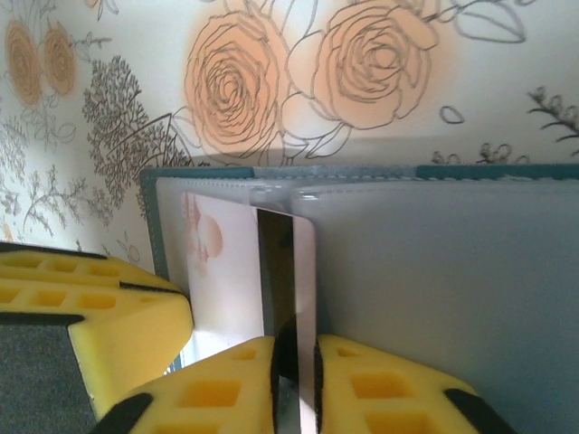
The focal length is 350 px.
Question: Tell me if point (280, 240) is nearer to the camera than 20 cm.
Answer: Yes

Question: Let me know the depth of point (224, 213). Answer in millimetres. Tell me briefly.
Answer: Looking through the camera, point (224, 213) is about 99 mm away.

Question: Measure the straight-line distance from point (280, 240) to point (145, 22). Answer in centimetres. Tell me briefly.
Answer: The 3D distance between point (280, 240) and point (145, 22) comes to 8.7 cm.

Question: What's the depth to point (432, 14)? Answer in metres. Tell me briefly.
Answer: Looking through the camera, point (432, 14) is about 0.065 m away.

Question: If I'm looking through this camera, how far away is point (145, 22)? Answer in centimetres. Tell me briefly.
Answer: Looking through the camera, point (145, 22) is about 11.3 cm away.

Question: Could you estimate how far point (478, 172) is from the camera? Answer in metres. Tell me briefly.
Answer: In this image, the depth of point (478, 172) is roughly 0.067 m.

